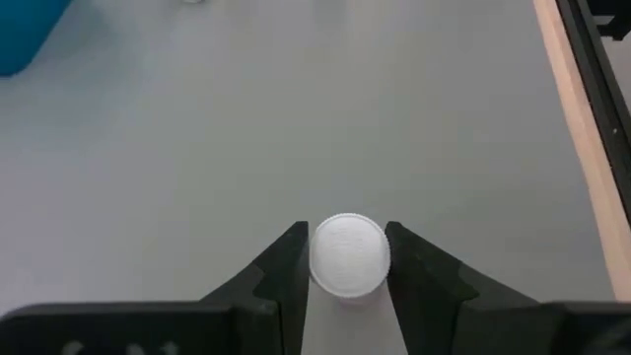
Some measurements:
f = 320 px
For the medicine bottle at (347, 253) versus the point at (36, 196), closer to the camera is the medicine bottle at (347, 253).
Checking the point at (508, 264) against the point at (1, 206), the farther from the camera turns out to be the point at (1, 206).
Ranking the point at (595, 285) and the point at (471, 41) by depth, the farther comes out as the point at (471, 41).
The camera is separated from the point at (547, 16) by 22.6 cm.
